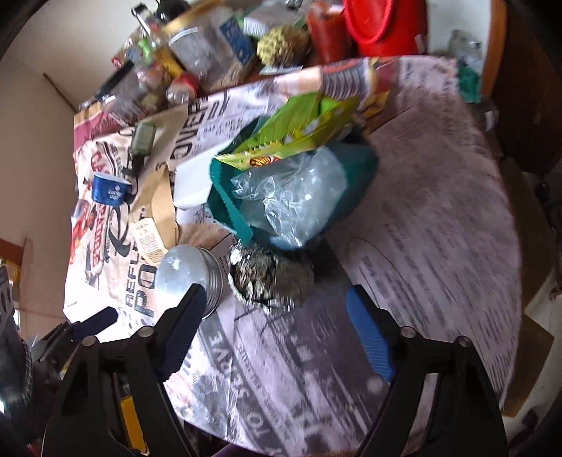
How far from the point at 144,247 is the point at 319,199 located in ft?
0.623

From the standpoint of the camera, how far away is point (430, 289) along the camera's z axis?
0.405 ft

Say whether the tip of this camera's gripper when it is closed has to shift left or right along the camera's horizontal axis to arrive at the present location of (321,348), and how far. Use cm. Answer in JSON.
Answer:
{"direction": "right", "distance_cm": 3.3}

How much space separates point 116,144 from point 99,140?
48mm

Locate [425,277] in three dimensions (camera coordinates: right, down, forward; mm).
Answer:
(110, 32, 128)

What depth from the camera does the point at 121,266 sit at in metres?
0.252

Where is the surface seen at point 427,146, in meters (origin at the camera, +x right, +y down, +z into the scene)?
(0.143, -0.081, 0.154)

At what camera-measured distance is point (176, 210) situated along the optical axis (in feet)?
0.765

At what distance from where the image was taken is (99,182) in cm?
24.5

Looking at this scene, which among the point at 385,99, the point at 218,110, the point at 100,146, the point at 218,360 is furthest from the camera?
the point at 100,146

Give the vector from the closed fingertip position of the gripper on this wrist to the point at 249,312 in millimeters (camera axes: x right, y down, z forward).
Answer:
(-21, 28, 38)

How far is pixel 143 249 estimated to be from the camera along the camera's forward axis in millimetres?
203

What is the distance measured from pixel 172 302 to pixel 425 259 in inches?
8.40

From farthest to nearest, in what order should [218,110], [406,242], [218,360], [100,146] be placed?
1. [100,146]
2. [218,110]
3. [218,360]
4. [406,242]

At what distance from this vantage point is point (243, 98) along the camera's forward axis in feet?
0.860

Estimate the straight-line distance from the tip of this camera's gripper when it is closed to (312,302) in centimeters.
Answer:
3.9

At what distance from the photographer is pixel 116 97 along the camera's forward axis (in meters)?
0.235

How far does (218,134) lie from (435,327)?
304mm

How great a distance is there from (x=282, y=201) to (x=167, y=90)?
387 millimetres

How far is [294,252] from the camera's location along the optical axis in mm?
126

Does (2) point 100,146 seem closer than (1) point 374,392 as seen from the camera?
No

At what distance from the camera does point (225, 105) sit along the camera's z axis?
0.893 feet

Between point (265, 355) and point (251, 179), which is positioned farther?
point (265, 355)

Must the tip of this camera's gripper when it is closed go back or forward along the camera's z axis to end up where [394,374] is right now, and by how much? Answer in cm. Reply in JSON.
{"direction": "back", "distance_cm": 7.6}

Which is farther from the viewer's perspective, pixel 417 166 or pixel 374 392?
pixel 417 166

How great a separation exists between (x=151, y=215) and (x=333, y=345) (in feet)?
0.657

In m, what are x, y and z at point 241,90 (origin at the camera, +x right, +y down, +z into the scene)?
(-0.050, -0.212, 0.270)
